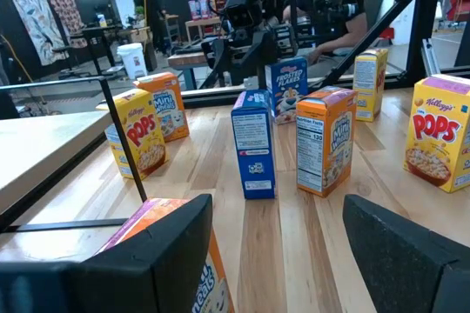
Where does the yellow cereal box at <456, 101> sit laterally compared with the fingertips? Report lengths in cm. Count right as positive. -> 20
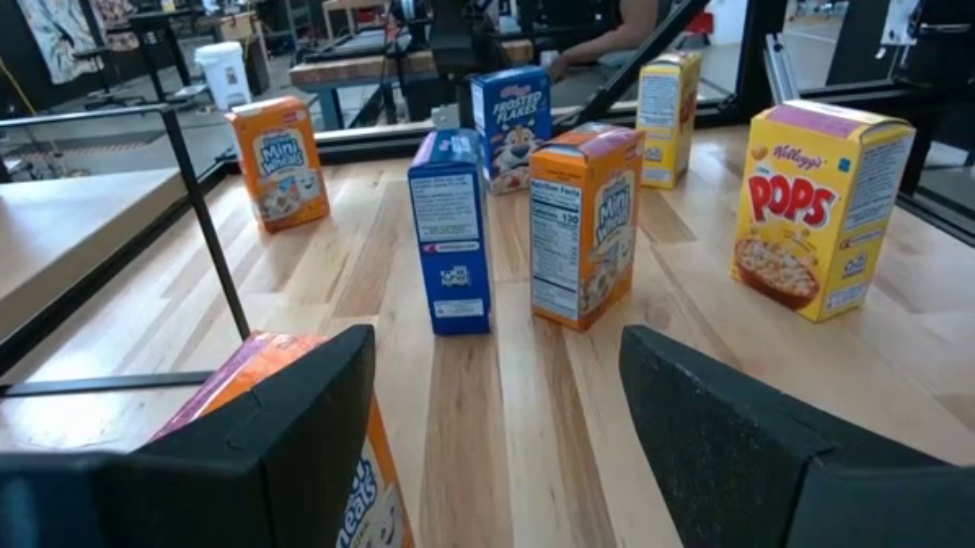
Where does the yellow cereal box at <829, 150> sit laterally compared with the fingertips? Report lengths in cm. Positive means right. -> 20
